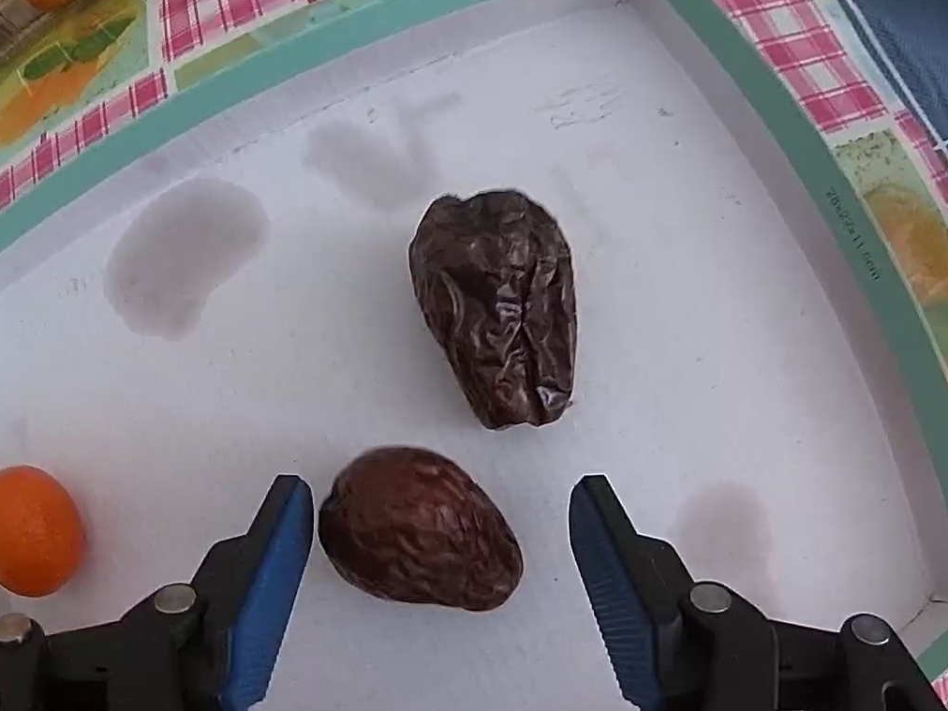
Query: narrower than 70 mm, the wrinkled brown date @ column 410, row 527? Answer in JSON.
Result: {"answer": true}
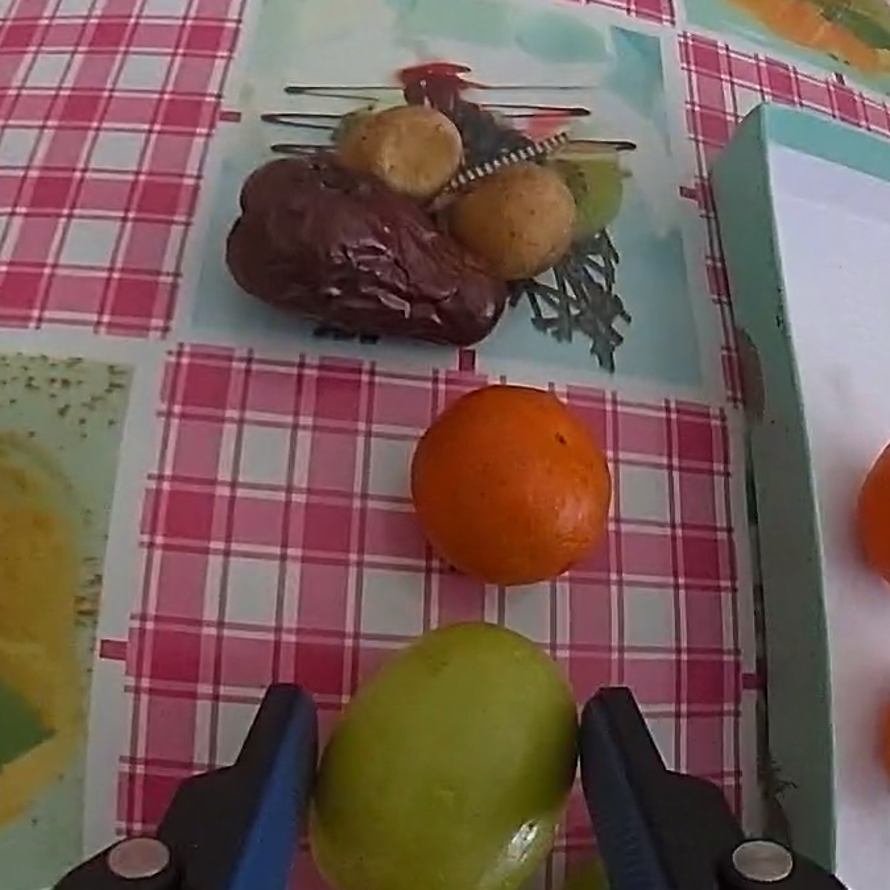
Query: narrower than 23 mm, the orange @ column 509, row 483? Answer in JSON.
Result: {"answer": false}
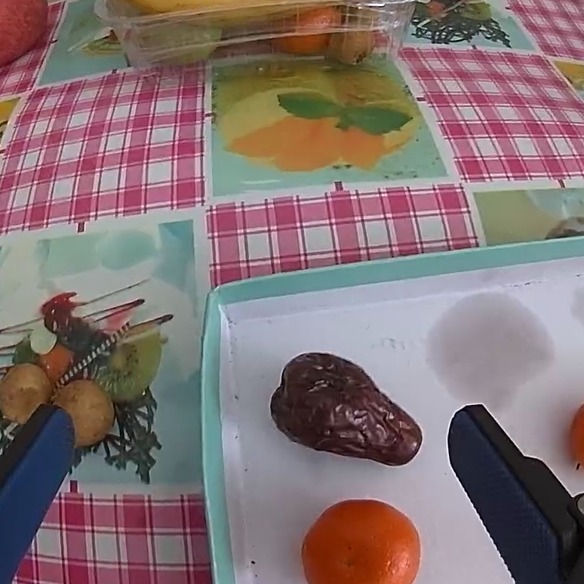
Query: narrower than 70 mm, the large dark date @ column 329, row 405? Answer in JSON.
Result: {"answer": true}
